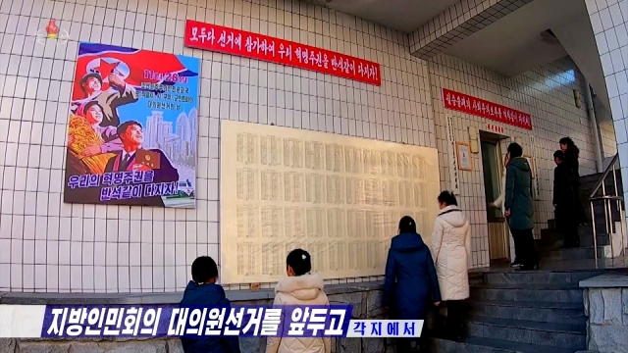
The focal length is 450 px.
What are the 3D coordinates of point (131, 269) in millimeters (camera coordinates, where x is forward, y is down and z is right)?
(3824, 795, -1561)

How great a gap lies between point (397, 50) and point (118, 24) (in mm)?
3330

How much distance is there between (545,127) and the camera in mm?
7785

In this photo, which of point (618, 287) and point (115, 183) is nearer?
point (618, 287)

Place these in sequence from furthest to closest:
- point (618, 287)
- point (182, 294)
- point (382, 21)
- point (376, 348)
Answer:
point (382, 21) > point (376, 348) > point (182, 294) > point (618, 287)

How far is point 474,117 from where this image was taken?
6578mm

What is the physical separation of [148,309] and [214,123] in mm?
1804

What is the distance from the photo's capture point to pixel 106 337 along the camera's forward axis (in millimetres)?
3342

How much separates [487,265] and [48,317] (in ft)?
16.9

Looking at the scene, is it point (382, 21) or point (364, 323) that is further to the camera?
point (382, 21)

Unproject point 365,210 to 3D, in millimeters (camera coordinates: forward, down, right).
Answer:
(5020, 381, 580)

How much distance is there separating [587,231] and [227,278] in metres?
5.05

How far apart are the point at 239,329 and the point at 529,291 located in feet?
9.61

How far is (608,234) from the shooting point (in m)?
5.80

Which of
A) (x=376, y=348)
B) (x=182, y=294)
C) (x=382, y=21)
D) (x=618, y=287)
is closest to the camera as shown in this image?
(x=618, y=287)

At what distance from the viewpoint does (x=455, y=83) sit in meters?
6.46

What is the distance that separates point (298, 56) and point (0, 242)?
10.7 feet

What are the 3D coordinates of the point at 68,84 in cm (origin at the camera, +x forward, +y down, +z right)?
(389, -80, -215)

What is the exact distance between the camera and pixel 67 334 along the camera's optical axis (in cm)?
328

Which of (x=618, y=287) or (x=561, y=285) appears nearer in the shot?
(x=618, y=287)

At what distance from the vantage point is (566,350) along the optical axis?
3654mm

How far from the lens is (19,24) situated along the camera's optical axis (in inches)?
153

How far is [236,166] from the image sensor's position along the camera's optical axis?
4312 mm
